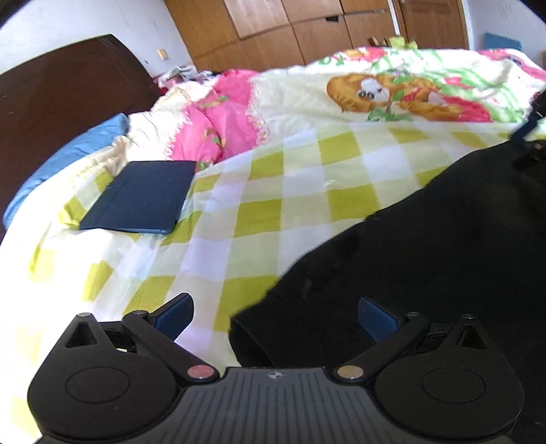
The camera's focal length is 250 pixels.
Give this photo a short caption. Dark garment on a checked bed
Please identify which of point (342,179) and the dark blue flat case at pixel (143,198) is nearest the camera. point (342,179)
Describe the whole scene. A dark garment is spread on a bed with a pale checked sheet, with black gripper fingers in the foreground. A flat dark blue item lies to the left, and a rumpled floral quilt is bunched along the far side. Wooden furniture stands behind the bed, and part of another black device shows at the right edge.
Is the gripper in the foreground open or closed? It is open, with its two black fingers apart.
